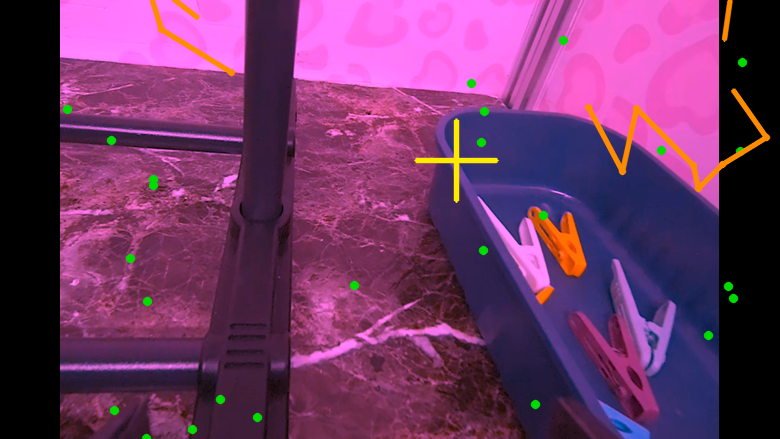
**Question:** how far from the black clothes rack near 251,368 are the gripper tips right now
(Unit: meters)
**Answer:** 0.08 m

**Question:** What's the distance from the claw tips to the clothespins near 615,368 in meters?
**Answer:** 0.19 m

